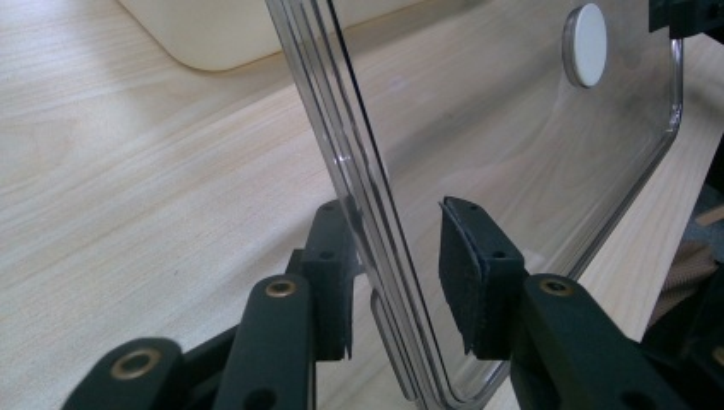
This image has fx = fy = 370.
If I'm looking through this camera, how far away is the spot at 188,318? In cm, please.
approximately 13.9 cm
What's the camera depth reading for the spot at 84,265? In cm, please.
approximately 14.0 cm
Please report the distance between the lens and the spot at 142,265. In cm, please.
approximately 14.5 cm
The spot at 555,164 vs the spot at 101,171: is the first one nearer the camera? Yes or no?
no
